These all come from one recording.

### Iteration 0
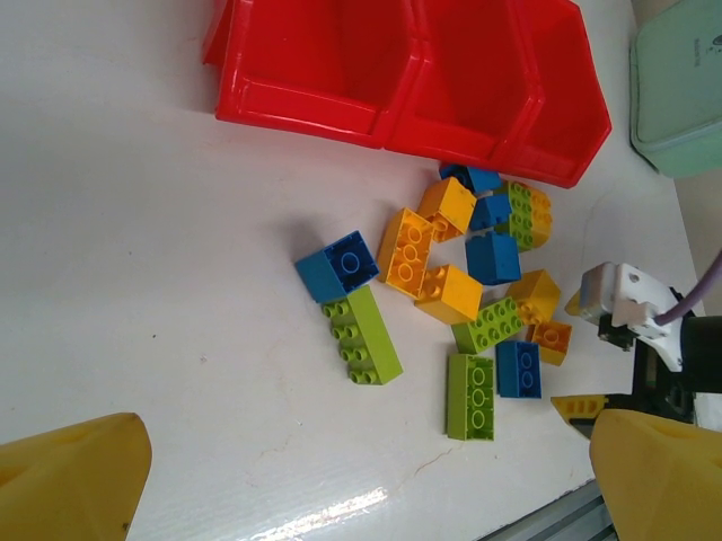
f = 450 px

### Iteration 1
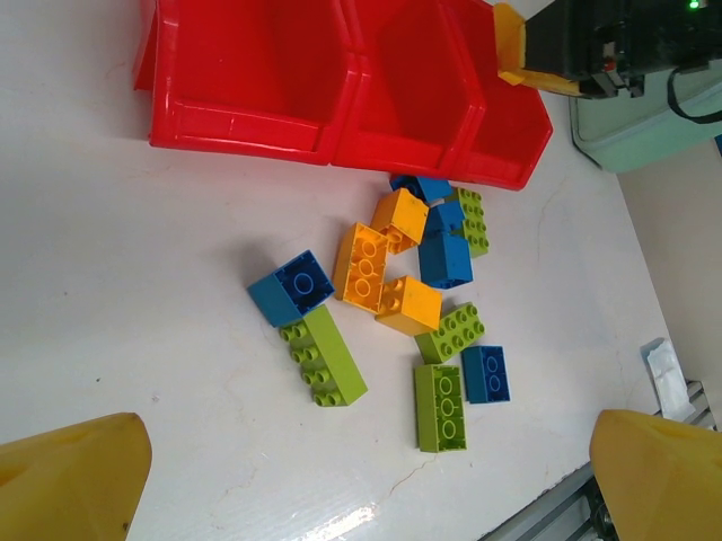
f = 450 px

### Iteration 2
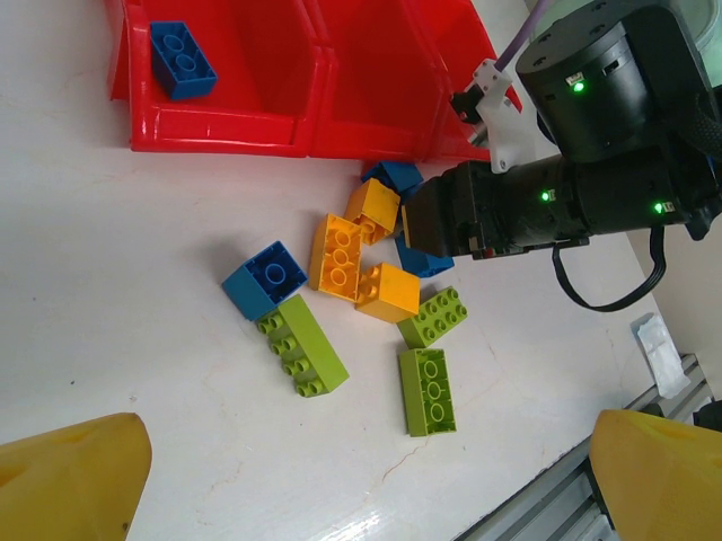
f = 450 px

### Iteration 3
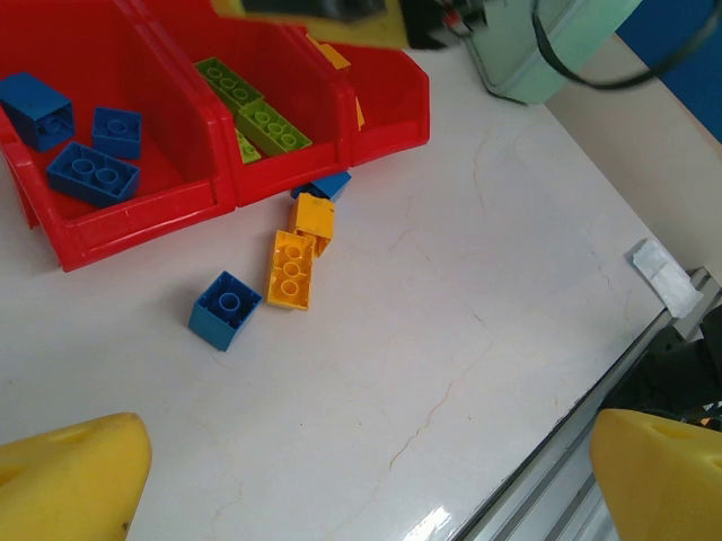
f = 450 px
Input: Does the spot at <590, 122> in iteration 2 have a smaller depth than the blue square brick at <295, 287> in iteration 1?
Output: yep
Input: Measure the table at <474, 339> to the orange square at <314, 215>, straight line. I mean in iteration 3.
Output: 0.187 m
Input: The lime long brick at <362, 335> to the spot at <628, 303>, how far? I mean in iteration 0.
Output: 0.182 m
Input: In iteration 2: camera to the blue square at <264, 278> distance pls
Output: 0.266 m
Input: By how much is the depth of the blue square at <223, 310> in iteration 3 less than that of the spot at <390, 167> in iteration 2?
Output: 0.097 m
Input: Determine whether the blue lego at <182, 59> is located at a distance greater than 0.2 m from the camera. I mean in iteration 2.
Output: yep
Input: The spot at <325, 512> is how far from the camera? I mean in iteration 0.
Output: 0.277 m
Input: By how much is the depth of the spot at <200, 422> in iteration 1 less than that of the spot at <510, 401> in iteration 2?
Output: 0.166 m
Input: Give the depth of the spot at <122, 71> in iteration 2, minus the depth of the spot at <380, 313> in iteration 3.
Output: -0.117 m
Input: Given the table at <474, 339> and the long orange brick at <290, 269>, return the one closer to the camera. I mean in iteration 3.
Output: the long orange brick
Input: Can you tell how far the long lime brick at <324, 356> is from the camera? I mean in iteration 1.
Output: 0.272 m
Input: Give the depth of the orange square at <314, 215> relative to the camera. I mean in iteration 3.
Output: 0.360 m
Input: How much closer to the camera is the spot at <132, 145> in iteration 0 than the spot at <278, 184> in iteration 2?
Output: 0.086 m
